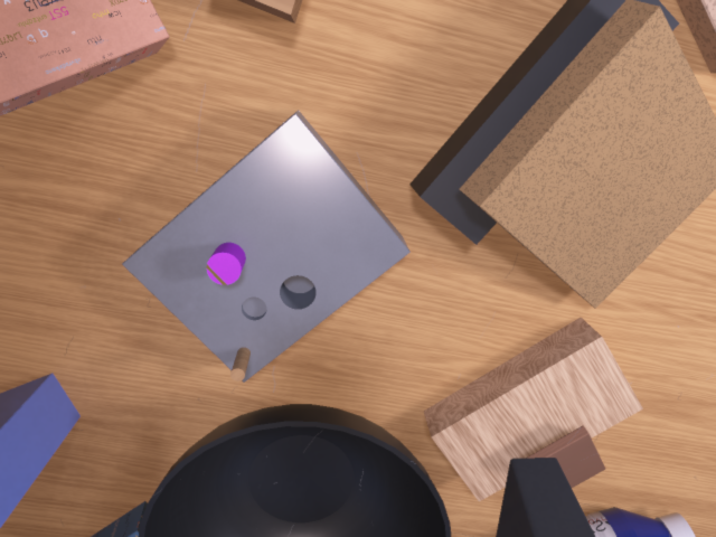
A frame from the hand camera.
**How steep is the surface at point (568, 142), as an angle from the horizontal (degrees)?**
24°

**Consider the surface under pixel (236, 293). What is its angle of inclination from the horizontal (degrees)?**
0°

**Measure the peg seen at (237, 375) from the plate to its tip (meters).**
0.024m

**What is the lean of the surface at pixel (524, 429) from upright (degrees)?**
90°

